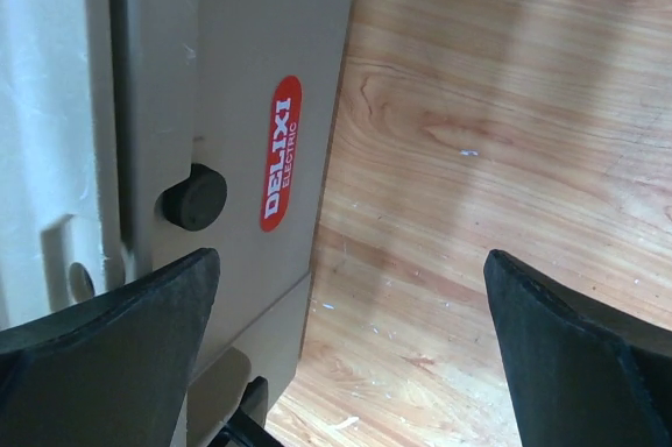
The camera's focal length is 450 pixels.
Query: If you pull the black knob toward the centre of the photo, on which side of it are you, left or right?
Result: Right
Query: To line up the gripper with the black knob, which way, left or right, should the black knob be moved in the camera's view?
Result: Right
